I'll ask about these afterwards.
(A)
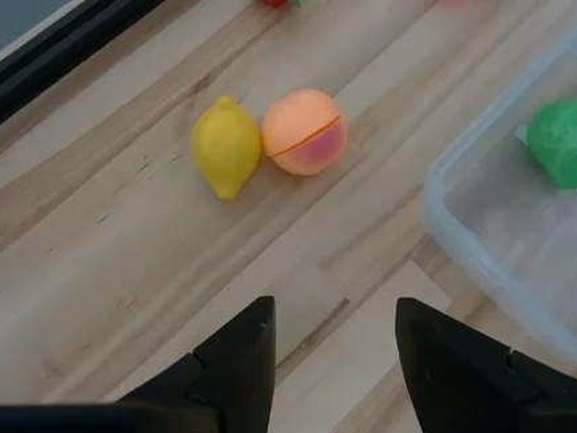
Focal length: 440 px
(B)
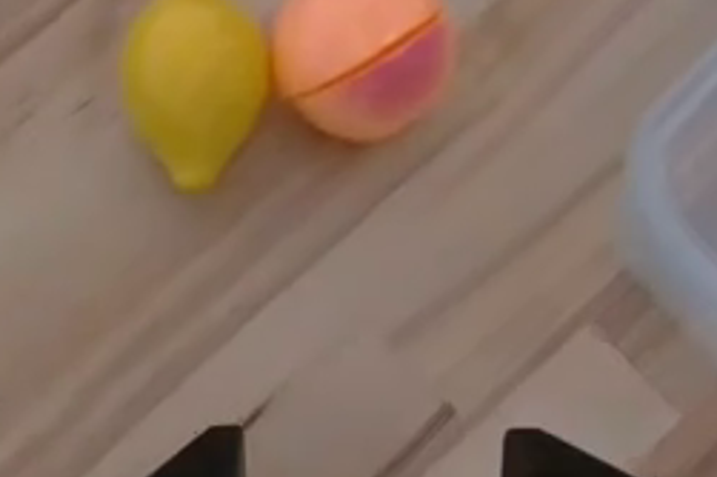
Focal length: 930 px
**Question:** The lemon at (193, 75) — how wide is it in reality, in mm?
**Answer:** 46 millimeters

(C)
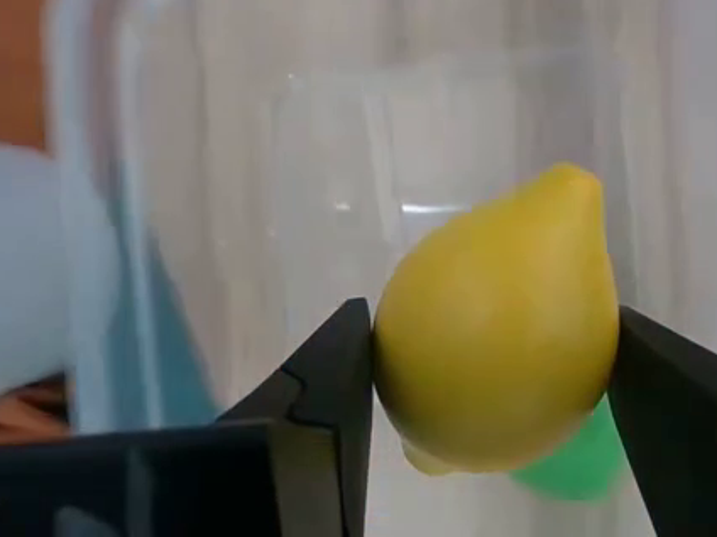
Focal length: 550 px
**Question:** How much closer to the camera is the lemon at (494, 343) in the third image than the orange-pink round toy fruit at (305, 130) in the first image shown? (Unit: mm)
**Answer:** 170 millimeters

